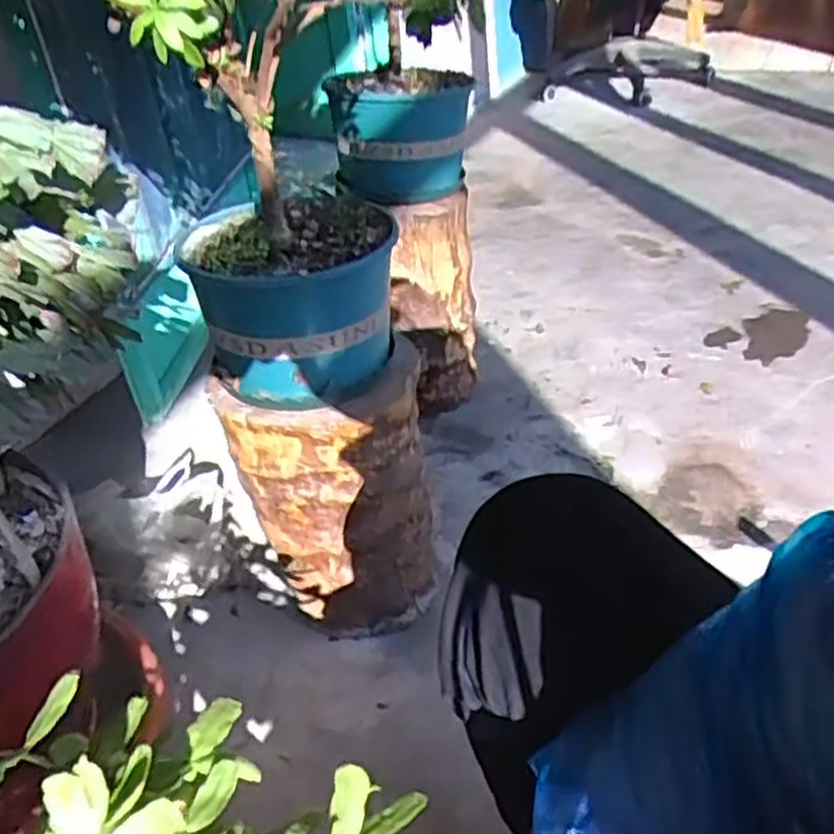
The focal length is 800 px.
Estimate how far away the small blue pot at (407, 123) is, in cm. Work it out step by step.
Endpoints: (323, 86), (473, 86)
Actual size ≈ 20.2 cm
Size in the image = 473 - 323 = 150 px
Distance from the camera = focal length · actual size / size in the image = 800 · 20.2 / 150 = 107.7 cm
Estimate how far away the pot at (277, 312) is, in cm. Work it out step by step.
Endpoints: (176, 256), (391, 256)
Actual size ≈ 21.0 cm
Size in the image = 391 - 176 = 215 px
Distance from the camera = focal length · actual size / size in the image = 800 · 21.0 / 215 = 78.1 cm
